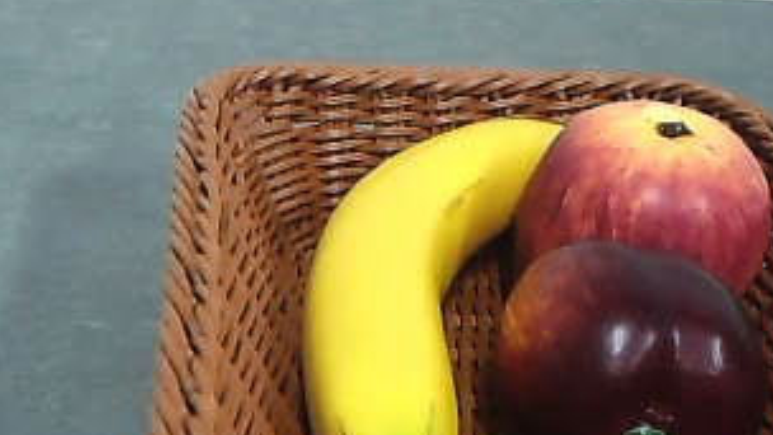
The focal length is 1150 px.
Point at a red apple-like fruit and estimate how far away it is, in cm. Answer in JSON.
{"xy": [654, 176], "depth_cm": 31.3}
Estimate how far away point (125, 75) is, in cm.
54.4
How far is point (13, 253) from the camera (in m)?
0.398
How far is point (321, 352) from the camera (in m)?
0.285
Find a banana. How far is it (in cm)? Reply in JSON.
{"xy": [377, 380], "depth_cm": 27.0}
